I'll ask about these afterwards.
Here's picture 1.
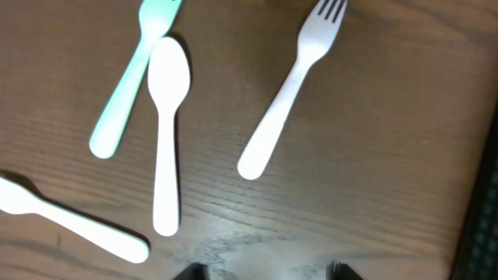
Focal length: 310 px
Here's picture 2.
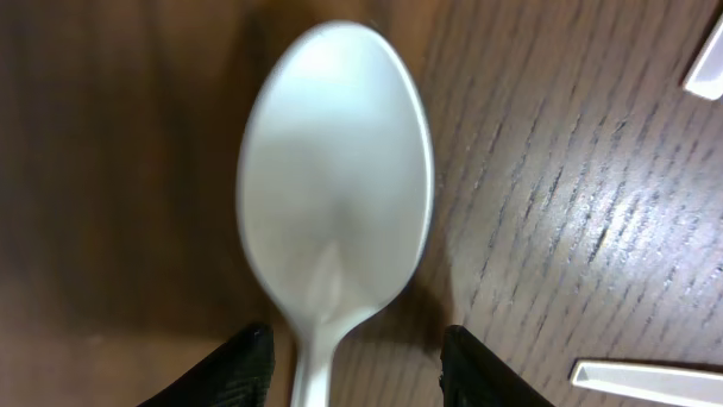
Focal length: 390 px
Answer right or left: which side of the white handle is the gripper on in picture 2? Left
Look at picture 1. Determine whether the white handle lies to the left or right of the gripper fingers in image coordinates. Left
